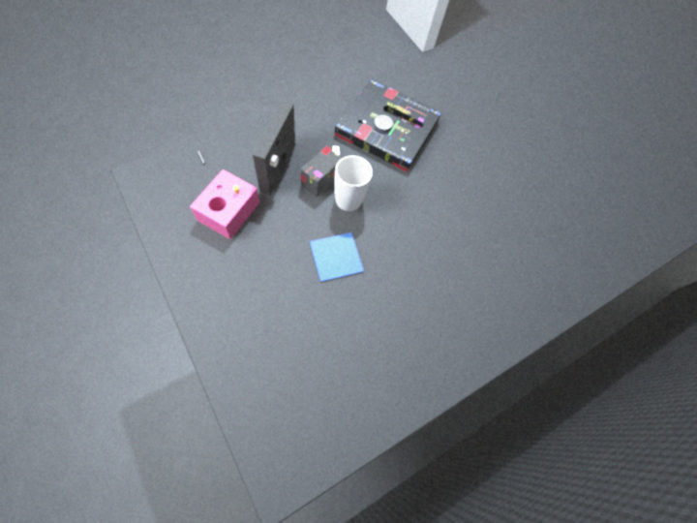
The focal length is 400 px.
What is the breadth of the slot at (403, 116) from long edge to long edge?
2.0 centimeters
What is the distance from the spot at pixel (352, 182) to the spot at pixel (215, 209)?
26.1 centimeters
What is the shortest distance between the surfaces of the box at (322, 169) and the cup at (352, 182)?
1.9 centimeters
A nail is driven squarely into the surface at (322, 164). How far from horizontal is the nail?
90°
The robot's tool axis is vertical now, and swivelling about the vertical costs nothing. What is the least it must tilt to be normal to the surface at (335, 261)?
0°
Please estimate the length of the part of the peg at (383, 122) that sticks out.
1.0 centimeters
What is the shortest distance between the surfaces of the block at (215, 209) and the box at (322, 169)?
8.8 centimeters
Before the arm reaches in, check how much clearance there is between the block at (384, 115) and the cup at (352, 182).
9.5 centimeters
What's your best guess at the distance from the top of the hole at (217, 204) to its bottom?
3.8 centimeters
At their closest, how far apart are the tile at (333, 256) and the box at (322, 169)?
9.2 centimeters
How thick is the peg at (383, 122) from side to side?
3.7 centimeters
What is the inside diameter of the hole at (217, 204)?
3.1 centimeters
